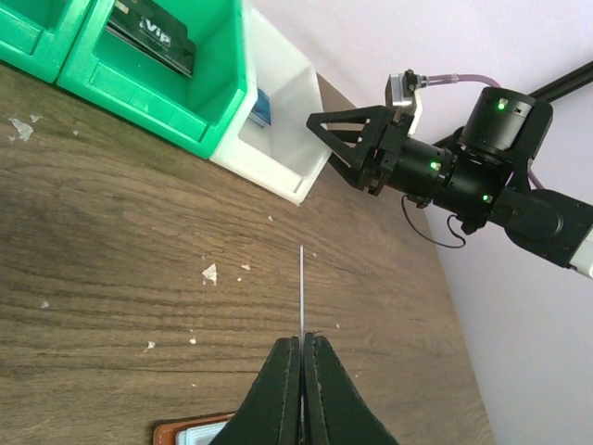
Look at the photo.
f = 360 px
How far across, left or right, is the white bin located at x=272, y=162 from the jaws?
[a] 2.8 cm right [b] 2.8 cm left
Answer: b
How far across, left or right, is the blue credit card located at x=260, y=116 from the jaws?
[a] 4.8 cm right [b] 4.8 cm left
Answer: b
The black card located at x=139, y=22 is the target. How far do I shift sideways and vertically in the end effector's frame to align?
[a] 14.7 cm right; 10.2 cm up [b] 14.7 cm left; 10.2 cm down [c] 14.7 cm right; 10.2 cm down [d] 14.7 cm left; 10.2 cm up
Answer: d
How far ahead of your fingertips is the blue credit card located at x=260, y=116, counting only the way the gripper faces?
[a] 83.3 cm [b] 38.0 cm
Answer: b
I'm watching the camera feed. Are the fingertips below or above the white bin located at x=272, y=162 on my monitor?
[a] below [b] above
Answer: a
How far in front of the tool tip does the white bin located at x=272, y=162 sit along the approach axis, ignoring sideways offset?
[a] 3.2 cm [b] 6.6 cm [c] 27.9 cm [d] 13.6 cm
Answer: c
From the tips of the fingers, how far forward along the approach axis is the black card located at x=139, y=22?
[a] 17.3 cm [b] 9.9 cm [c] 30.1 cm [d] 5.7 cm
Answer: c
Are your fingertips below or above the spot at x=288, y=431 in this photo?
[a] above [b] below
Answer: a
